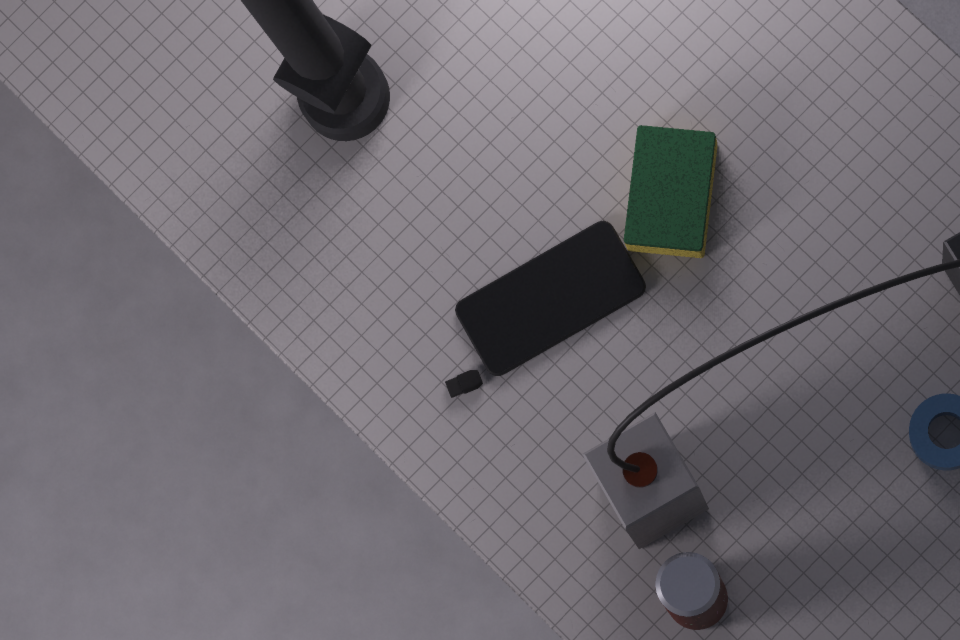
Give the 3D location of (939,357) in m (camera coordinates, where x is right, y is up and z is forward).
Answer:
(0.396, -0.032, 2.877)

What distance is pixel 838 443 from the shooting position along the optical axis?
2875 millimetres

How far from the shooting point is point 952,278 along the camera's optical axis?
9.399 ft

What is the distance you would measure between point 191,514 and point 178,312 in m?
0.24

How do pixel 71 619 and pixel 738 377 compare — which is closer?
pixel 738 377

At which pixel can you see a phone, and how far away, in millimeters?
(550, 298), 2920 millimeters

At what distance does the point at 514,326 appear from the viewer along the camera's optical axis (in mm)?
2920

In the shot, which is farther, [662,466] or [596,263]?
[596,263]

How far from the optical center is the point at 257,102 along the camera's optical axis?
9.823 ft

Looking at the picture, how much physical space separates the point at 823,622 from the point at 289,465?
109.6 cm

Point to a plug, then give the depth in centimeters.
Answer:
[464, 383], 291.4 centimeters

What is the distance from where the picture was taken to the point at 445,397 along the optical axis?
292.5cm

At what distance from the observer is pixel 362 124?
2.94 metres

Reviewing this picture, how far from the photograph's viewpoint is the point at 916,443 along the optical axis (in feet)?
9.34

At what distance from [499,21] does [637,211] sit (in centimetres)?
22.6

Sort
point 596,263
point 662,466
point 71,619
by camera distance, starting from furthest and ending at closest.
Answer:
point 71,619
point 596,263
point 662,466

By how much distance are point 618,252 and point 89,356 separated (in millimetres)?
1111

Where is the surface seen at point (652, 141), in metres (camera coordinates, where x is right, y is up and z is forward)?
(0.150, 0.155, 2.906)

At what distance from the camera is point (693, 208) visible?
9.483 ft
